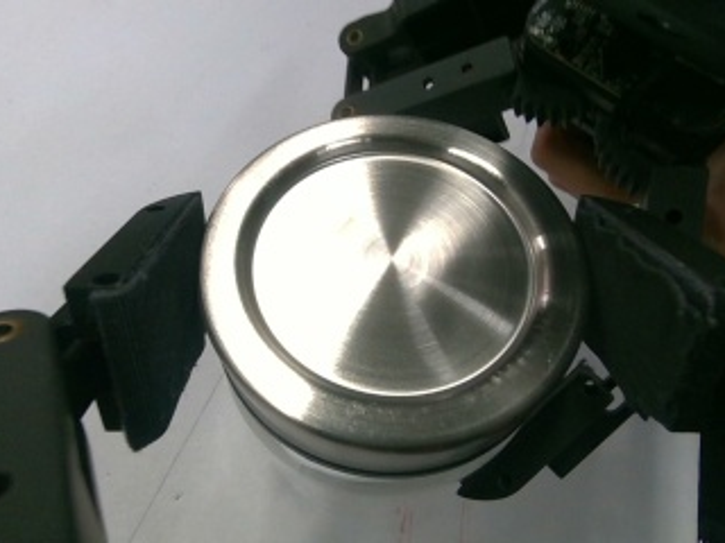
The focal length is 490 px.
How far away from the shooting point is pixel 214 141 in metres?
0.28

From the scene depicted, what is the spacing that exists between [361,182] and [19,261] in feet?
0.72

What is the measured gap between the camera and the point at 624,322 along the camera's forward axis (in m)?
0.09

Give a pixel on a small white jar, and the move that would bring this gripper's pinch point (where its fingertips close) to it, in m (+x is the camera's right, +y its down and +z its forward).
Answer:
(390, 286), offset (0.001, 0.007, -0.020)

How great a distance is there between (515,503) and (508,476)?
0.10 metres

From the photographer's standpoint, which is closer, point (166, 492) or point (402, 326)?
point (402, 326)

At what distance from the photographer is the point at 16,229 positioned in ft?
0.80

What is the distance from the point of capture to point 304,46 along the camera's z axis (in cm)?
32.8

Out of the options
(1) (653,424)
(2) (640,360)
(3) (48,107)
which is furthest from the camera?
(3) (48,107)

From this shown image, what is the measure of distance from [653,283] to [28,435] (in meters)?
0.09

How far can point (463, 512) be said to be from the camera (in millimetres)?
193

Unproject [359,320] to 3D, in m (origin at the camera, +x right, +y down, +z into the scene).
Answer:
(-0.001, 0.008, 0.085)

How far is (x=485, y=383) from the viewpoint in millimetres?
81

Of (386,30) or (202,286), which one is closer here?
(202,286)

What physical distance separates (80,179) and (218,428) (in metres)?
0.16

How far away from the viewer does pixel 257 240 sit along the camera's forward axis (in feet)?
0.30

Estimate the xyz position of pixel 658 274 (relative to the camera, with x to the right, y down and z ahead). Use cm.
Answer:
(4.6, 0.1, 7.7)

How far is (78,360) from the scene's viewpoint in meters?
0.07
